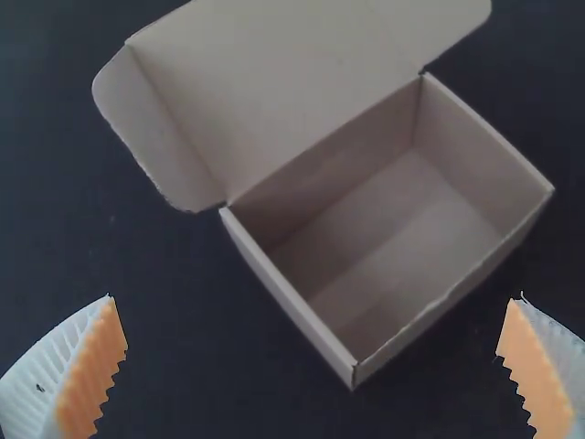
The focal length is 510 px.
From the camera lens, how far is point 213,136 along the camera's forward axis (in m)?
0.30

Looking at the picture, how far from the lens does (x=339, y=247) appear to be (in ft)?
1.25

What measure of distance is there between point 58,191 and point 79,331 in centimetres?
37.8

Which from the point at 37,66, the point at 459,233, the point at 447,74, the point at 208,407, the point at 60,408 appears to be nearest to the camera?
the point at 60,408

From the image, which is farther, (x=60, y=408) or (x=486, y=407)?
(x=486, y=407)

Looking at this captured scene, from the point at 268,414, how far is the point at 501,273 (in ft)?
0.67

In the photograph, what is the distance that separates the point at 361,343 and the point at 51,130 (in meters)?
0.39

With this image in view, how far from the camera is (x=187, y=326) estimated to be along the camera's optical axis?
14.28 inches

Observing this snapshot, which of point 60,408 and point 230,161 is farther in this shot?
point 230,161

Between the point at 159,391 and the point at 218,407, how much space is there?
4.7cm

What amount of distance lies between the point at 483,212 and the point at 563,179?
0.314ft

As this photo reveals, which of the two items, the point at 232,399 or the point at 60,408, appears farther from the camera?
the point at 232,399

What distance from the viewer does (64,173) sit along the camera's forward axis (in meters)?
0.44

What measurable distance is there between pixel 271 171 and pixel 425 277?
14.2 cm

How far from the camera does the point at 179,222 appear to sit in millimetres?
402

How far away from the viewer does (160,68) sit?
0.29 m

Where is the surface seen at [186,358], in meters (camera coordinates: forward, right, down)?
(0.352, -0.095, 0.095)

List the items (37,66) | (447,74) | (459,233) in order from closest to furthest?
(459,233), (447,74), (37,66)

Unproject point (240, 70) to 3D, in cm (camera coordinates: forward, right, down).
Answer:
(30.4, -4.7, -10.0)

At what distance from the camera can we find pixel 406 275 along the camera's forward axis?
36.8 cm

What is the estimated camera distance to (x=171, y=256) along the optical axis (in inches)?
15.33

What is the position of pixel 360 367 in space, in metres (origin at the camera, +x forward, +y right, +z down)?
(0.268, 0.025, 0.076)

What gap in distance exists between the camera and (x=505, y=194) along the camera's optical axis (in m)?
0.34
